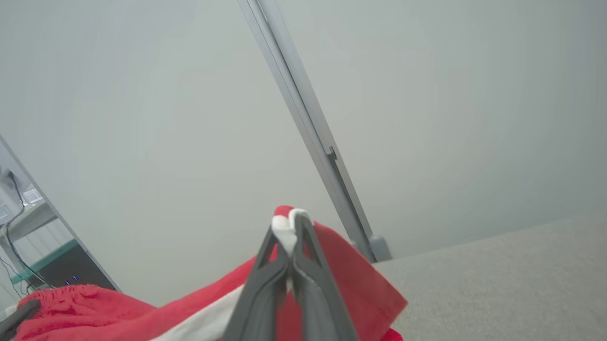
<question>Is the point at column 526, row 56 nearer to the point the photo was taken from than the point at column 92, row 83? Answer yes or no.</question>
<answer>yes</answer>
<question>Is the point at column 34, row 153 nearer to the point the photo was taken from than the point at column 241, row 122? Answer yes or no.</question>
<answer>no</answer>
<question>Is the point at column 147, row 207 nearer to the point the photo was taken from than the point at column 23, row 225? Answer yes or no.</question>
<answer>yes</answer>
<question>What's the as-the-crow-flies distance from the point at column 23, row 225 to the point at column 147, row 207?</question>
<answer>1.014 m</answer>
